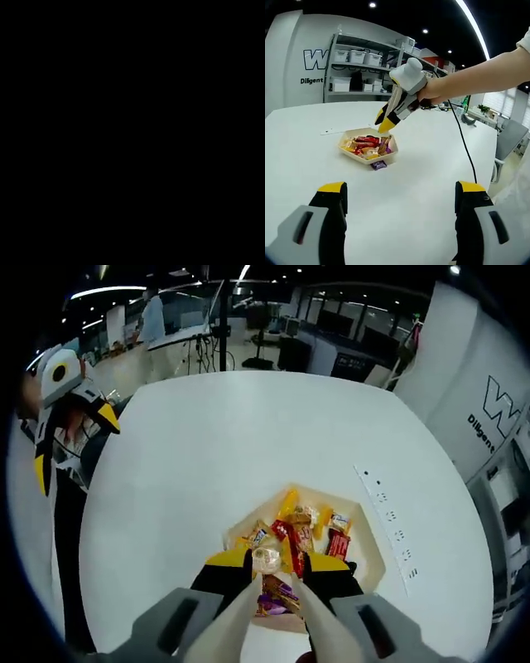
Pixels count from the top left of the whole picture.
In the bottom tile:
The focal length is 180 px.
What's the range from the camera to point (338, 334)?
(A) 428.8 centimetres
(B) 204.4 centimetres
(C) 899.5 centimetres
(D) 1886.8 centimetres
(B) 204.4 centimetres
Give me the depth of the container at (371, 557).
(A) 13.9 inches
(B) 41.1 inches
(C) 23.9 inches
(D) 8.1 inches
(D) 8.1 inches
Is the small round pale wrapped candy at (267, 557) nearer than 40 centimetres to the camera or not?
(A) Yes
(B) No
(A) Yes
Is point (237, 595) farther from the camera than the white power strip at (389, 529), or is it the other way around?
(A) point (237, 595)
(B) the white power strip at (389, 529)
(B) the white power strip at (389, 529)
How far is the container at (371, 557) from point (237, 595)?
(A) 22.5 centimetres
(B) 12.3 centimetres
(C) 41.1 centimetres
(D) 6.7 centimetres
(A) 22.5 centimetres
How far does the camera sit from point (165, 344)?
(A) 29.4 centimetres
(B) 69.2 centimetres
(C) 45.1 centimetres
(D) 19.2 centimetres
(C) 45.1 centimetres
